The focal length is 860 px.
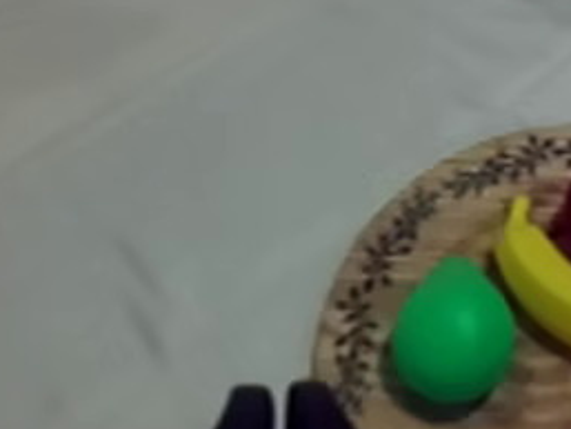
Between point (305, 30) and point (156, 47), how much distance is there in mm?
119

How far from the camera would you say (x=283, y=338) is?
0.51m

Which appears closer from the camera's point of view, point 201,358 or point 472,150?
point 201,358

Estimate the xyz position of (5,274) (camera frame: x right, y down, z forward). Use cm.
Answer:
(-19.5, 4.1, 57.7)

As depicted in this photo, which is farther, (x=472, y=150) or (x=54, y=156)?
(x=54, y=156)

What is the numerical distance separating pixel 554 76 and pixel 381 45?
0.14 meters

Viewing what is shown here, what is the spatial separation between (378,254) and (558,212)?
0.11 m

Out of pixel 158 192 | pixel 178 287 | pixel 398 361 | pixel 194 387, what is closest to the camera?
pixel 398 361

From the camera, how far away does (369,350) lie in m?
0.49

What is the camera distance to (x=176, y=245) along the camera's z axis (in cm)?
56.8

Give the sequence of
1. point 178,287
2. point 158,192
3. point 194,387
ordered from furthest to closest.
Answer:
point 158,192
point 178,287
point 194,387

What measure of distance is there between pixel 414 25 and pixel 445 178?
0.17 m

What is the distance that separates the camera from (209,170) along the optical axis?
0.60 meters

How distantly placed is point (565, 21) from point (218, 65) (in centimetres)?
27.7

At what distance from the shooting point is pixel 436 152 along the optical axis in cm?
58.0

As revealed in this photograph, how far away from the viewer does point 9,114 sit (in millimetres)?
619

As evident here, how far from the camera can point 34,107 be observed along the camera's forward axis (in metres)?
0.63

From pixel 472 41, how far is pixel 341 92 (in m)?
0.11

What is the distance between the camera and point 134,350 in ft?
1.72

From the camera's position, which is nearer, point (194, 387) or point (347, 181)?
point (194, 387)

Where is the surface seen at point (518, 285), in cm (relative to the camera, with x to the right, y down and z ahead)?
(13.2, 4.0, 47.2)

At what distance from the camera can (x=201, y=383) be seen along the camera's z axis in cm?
50.1

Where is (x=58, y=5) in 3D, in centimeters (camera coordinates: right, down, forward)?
(-16.2, -15.1, 59.2)
